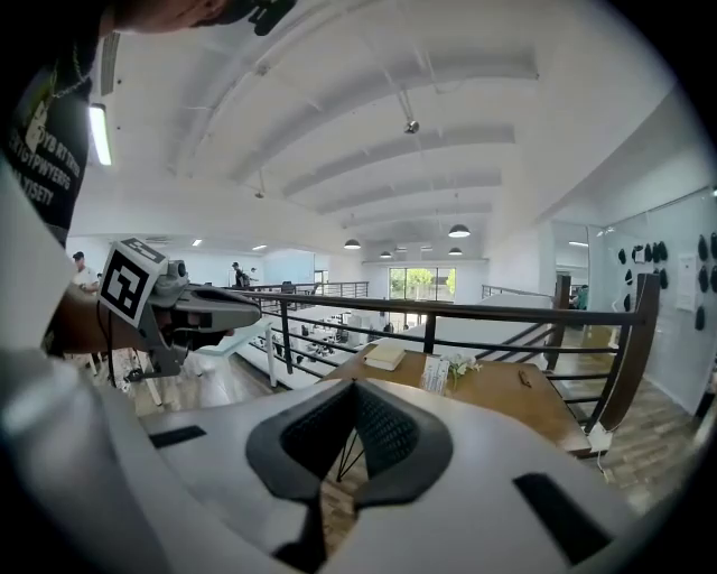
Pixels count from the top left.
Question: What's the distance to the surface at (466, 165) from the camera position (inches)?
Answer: ~113.1 inches.

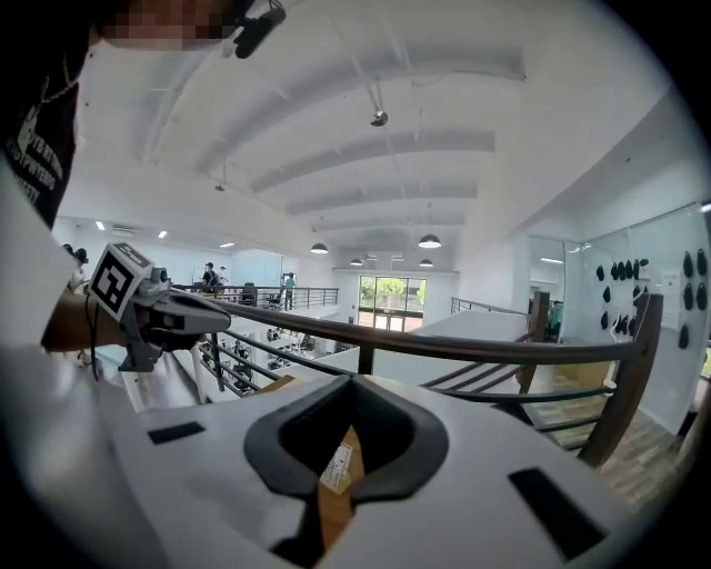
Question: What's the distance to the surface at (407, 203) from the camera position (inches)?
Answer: ~164.2 inches.

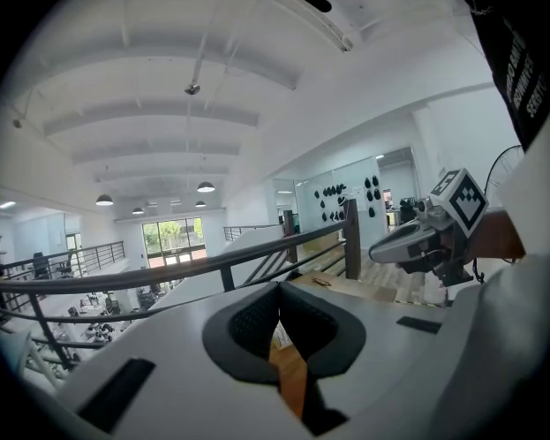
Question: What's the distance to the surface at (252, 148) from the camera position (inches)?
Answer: ~137.1 inches.

